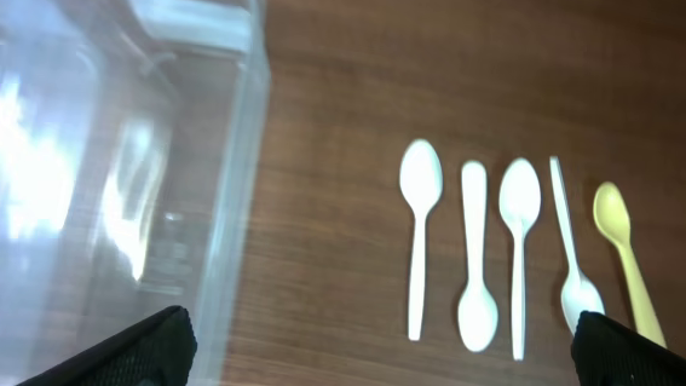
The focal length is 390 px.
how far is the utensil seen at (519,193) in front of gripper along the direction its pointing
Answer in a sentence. For the fingertips to be even with the utensil seen at (519,193), the arm must advance 9.2 in.
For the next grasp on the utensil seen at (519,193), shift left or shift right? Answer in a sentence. With the gripper as reference, the utensil seen at (519,193) sits to the right.
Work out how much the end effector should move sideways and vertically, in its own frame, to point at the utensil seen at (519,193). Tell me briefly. The gripper should go 4.6 in right and 3.0 in down.
